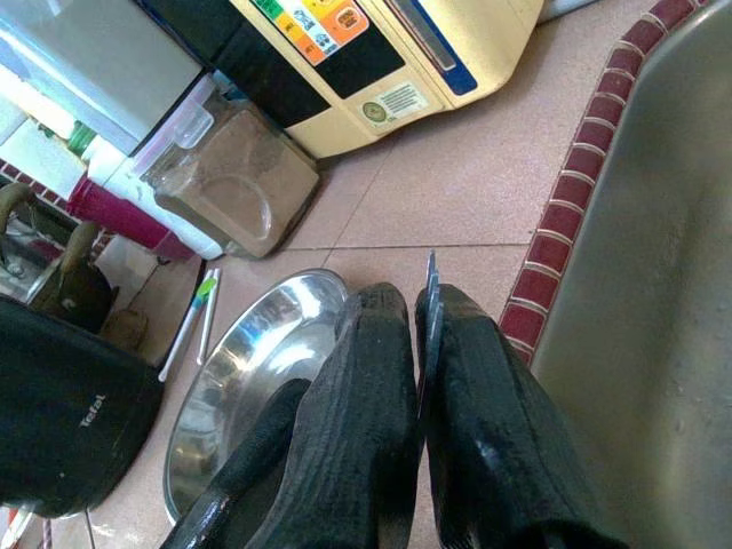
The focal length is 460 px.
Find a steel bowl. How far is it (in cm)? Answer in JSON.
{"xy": [280, 342], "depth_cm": 31.8}
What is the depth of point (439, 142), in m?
0.337
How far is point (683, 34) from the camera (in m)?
0.249
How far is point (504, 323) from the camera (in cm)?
20.6
